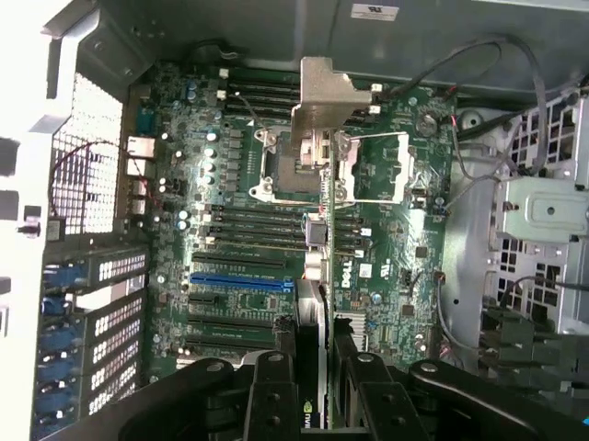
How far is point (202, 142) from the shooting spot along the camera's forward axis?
35.1cm

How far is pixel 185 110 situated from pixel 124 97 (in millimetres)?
56

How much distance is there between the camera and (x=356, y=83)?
0.349 metres

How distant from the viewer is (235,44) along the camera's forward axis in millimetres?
317

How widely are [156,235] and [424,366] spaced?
11.94 inches

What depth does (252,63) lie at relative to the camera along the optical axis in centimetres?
34.8

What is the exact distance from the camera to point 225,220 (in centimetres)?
34.9

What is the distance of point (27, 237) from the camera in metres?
0.203

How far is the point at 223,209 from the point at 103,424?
0.280 m

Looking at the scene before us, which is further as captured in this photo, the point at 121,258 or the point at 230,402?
the point at 121,258

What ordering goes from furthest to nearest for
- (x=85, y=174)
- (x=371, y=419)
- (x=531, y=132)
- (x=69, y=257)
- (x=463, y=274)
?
1. (x=463, y=274)
2. (x=531, y=132)
3. (x=85, y=174)
4. (x=69, y=257)
5. (x=371, y=419)

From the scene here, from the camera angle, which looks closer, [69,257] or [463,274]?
[69,257]

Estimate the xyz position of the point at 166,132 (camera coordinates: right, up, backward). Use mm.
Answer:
(-124, 90, -351)

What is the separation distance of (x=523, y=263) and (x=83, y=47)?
38.6cm

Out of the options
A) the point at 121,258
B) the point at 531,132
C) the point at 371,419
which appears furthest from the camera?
the point at 531,132

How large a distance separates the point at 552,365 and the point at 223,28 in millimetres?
370

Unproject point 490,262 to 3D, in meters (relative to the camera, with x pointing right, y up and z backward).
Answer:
(0.202, -0.038, -0.369)

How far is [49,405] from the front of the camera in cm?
23.0

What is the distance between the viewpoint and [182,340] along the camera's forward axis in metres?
0.354

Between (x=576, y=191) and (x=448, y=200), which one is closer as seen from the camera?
(x=576, y=191)

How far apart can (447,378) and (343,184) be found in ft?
0.868

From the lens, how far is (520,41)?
25.4 cm

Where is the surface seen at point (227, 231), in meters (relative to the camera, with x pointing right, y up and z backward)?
(-0.063, -0.007, -0.349)
